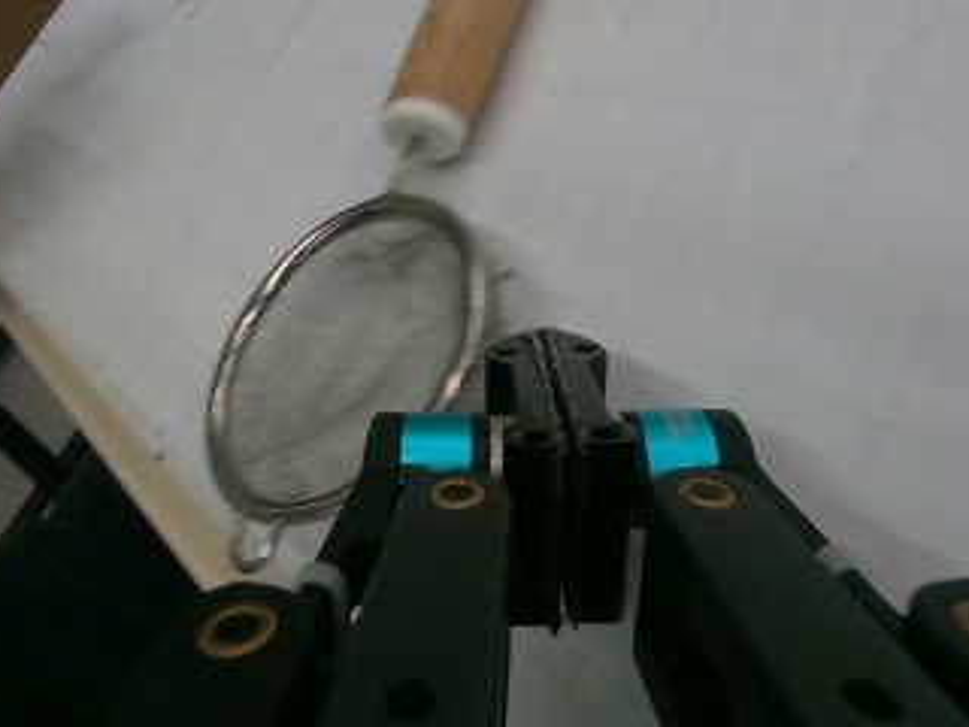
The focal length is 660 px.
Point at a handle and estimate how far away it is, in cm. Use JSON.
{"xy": [461, 37], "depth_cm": 14.9}
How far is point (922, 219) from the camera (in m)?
0.094
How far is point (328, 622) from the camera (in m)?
0.063
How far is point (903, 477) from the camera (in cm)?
8.3
